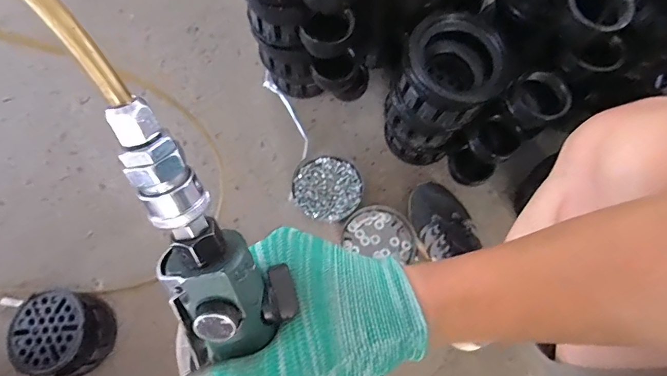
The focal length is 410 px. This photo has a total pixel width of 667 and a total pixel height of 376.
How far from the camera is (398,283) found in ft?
0.73

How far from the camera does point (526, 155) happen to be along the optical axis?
77.2 centimetres

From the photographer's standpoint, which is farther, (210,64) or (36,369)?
(210,64)

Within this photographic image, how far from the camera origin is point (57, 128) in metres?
0.81

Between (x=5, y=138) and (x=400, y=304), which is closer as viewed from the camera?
(x=400, y=304)

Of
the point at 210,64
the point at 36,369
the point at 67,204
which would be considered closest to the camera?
the point at 36,369

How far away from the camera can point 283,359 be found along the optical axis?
0.625 ft

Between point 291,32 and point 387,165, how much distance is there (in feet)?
1.03

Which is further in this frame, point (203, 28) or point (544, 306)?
point (203, 28)

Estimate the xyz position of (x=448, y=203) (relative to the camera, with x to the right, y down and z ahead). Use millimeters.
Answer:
(205, 29, 730)

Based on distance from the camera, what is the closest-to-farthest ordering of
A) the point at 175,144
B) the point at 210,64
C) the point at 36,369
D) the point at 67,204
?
the point at 175,144
the point at 36,369
the point at 67,204
the point at 210,64

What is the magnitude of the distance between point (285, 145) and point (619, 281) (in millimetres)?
654

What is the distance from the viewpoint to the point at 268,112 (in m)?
0.83

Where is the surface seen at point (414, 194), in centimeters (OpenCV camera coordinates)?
(14.8, 1.2, 75.0)

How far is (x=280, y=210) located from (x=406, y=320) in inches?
22.42

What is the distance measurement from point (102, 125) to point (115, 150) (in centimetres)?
6.1

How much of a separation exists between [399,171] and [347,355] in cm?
62.6

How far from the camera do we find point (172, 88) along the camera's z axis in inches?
32.80

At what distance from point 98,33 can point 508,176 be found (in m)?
0.88

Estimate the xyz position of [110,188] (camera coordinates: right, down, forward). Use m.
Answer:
(-0.429, 0.000, 0.777)

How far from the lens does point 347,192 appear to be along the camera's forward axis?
2.521 ft

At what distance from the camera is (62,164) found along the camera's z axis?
79.1 cm

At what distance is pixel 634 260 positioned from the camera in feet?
0.70
